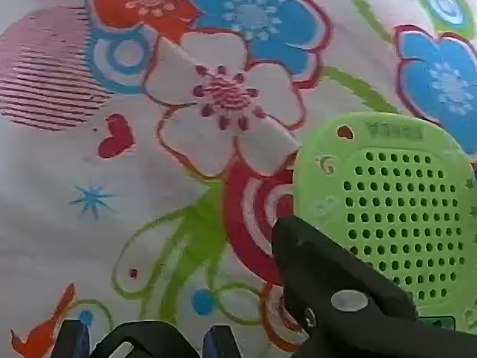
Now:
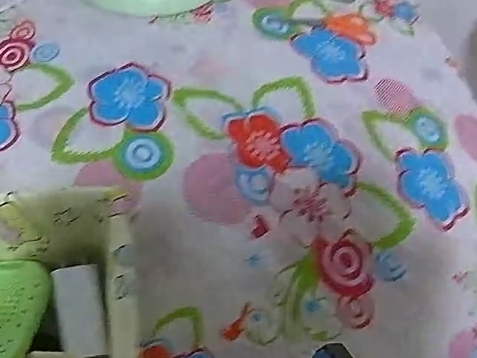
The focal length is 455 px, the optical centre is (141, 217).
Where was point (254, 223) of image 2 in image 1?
[105, 129]
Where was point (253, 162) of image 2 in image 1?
[125, 19]
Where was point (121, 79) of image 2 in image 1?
out of view
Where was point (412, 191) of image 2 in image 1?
[420, 96]
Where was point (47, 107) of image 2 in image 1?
out of view
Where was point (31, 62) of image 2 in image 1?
out of view
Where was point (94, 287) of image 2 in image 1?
out of view
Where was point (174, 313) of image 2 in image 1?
out of view
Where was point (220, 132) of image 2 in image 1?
out of view
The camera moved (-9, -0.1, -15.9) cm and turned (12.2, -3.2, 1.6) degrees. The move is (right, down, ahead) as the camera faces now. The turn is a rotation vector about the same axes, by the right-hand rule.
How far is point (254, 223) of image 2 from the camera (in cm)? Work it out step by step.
Match in image 1: (105, 129)
Lens distortion: small
With the camera's turn undone = (105, 129) rotated by (-12.2, 3.2, -1.6) degrees = (130, 228)
Parallax in x = 130 - 254 = -124 px
Pixels from centre = 130 - 141 = -11 px
Depth = (focal length · move right - pixels from centre · move ahead) / parallax = (455 · (-9) - (-11) · (-15.9)) / (-124) = (-4095 - 174.9) / (-124) = -4269.9 / (-124) = 34.4 cm
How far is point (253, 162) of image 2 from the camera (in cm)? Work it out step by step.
Match in image 1: (125, 19)
Lens distortion: too large to triangulate
Depth by eye ≈ 36.4 cm
